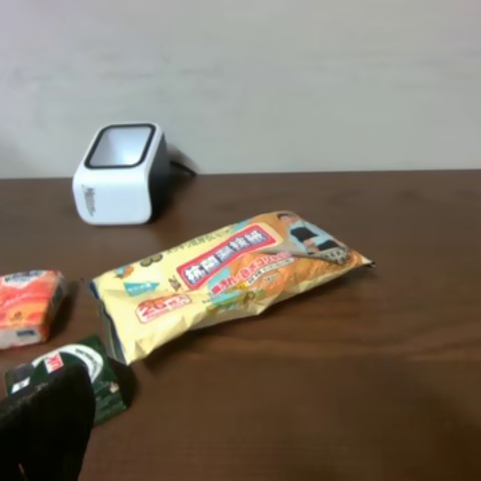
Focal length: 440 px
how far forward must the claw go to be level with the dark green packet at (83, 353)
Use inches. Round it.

6 in

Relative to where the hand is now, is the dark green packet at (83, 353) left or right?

left

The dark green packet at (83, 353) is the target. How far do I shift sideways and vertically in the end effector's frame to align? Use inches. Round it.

left by 6 in, down by 5 in

